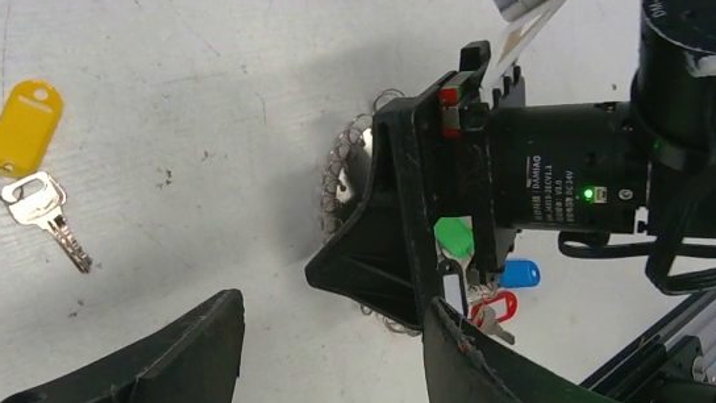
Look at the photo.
In normalised coordinates running from -1 at the left edge to +1 at the right edge, is the yellow key seen at <16, 146>'s horizontal coordinate negative or positive?
negative
If someone viewed this photo upside down, would the yellow key seen at <16, 146> look higher than the silver key seen at <40, 207> to them?
no
If a horizontal line sweeps up the photo from its bottom edge, which would it touch first, the yellow key seen at <16, 146> or the silver key seen at <40, 207>?
the silver key
